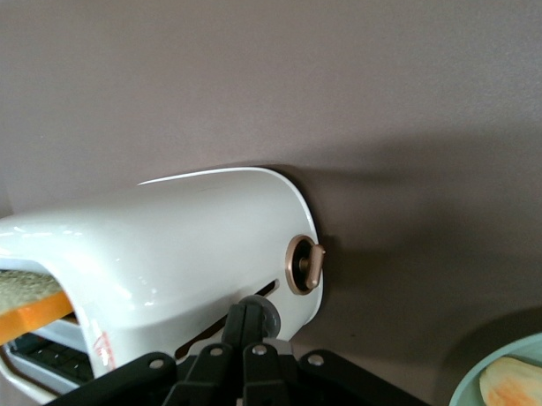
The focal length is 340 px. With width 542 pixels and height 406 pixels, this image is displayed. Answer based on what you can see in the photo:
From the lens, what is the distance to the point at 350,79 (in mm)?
225

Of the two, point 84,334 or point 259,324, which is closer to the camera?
point 259,324

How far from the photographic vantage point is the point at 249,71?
0.266 m

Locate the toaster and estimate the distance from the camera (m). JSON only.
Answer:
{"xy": [179, 255], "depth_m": 0.157}

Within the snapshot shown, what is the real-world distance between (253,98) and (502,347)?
24.2cm

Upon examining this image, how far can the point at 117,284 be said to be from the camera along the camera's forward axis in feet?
0.467

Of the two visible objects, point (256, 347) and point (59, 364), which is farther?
point (59, 364)

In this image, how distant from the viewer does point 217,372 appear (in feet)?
0.328

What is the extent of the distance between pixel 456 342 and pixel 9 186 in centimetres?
67.4

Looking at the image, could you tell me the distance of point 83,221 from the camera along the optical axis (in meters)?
0.161

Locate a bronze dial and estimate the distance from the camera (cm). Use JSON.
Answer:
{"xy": [304, 265], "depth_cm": 22.3}

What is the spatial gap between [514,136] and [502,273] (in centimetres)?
8.1

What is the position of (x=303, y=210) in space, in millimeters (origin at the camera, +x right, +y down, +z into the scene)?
(23, 5, 242)

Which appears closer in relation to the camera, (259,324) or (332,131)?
(259,324)

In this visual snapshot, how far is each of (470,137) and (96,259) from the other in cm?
20.7

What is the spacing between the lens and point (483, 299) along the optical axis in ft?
0.690

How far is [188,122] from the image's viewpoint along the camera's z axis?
313 millimetres

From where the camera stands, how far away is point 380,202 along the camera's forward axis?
23.2 centimetres

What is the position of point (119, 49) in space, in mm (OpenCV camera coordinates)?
(-154, -156, 344)

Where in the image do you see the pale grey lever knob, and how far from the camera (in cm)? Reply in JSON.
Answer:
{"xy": [269, 313], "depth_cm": 14.9}
